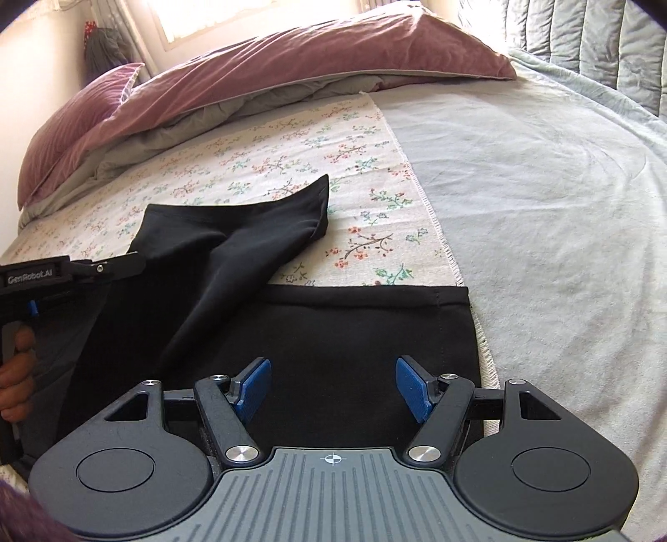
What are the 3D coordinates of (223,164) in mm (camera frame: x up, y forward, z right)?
(208, 476, -190)

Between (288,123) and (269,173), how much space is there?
0.726ft

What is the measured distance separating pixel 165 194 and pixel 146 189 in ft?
0.292

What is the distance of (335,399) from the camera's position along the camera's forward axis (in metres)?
0.175

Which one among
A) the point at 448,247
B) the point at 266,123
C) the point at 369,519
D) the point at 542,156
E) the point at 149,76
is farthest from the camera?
the point at 149,76

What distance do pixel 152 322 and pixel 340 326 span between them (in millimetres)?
153

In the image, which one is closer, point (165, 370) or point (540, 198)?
point (165, 370)

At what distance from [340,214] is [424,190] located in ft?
0.307

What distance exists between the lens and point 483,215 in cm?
26.2

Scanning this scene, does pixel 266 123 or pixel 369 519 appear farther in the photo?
pixel 266 123

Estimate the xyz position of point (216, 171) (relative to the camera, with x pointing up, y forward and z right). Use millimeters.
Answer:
(190, 462, -196)

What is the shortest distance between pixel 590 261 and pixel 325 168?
32.2 cm

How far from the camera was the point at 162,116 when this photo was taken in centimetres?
60.2

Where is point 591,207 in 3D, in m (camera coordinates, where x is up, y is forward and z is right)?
(0.084, 0.236, 0.271)

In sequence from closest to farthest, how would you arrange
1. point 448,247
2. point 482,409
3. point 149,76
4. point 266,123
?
point 482,409
point 448,247
point 266,123
point 149,76

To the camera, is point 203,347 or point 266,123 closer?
point 203,347

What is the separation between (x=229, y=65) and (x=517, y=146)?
2.101ft

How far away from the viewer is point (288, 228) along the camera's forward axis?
284 mm

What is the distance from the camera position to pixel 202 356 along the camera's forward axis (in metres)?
0.190

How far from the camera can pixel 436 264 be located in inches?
9.32

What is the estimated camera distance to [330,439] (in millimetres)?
160

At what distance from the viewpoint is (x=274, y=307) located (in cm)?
23.4

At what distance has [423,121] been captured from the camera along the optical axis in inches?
16.75
